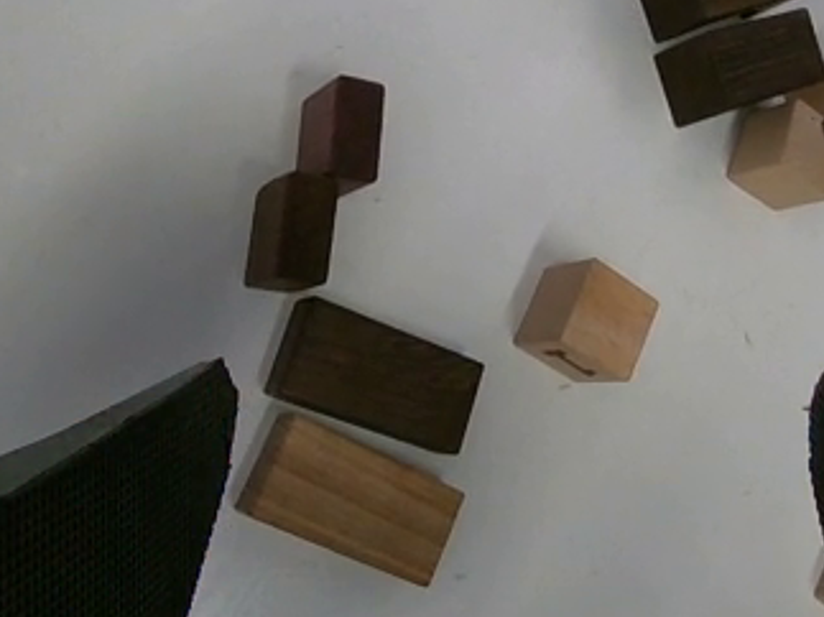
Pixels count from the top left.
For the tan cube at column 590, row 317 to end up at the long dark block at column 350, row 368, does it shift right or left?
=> left
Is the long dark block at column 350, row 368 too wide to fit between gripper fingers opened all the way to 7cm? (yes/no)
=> no
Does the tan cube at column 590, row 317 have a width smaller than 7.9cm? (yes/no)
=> yes
